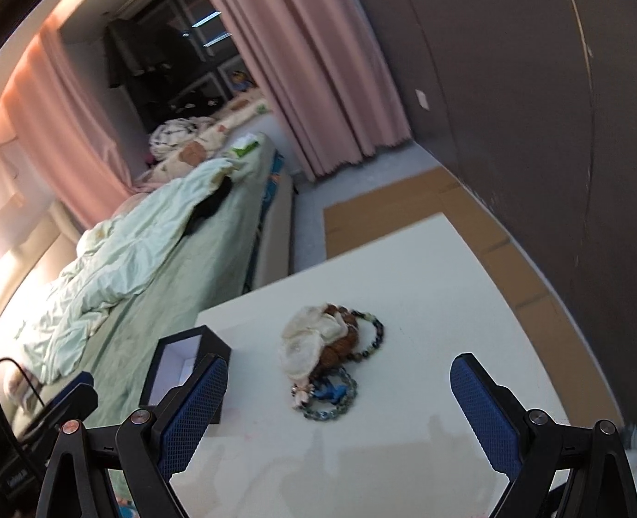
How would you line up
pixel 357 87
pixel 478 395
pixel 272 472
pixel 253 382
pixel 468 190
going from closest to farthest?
pixel 478 395 < pixel 272 472 < pixel 253 382 < pixel 468 190 < pixel 357 87

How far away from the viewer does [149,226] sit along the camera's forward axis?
1.137m

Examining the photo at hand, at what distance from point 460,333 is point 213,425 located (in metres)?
0.298

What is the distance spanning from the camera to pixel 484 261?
0.791m

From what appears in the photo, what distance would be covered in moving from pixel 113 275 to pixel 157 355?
58.1cm

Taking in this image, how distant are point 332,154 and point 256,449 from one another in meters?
1.623

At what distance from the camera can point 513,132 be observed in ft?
1.823

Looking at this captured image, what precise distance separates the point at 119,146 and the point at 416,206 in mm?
1914

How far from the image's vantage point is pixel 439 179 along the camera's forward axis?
1.222 m

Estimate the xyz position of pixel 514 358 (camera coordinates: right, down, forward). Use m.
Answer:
(0.169, 0.084, 0.192)

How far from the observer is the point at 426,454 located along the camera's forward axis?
0.176 metres

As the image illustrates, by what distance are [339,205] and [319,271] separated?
3.543ft

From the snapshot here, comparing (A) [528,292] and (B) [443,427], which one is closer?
(B) [443,427]

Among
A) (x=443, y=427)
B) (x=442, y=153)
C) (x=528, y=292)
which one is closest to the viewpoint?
(x=443, y=427)

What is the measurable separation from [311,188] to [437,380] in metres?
1.649

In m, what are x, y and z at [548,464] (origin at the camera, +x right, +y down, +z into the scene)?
(0.054, 0.047, 0.036)

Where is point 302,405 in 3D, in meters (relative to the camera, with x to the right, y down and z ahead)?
(-0.017, 0.142, 0.253)

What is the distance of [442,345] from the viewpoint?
0.241 m

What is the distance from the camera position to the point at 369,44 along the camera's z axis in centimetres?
122.1

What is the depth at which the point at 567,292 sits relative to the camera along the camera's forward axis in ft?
1.721

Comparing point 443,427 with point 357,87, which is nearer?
point 443,427

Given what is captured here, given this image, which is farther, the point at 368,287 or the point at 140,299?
the point at 140,299

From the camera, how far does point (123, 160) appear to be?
60.81 inches
